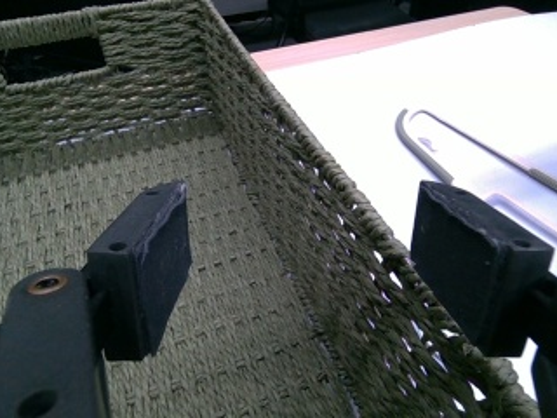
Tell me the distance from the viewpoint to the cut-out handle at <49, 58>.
131.5 cm
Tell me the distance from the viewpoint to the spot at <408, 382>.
14.6 cm
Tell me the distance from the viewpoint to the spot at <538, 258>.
7.1 cm
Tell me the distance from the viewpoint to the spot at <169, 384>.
21.0 cm
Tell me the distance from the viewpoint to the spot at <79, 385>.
5.0 cm
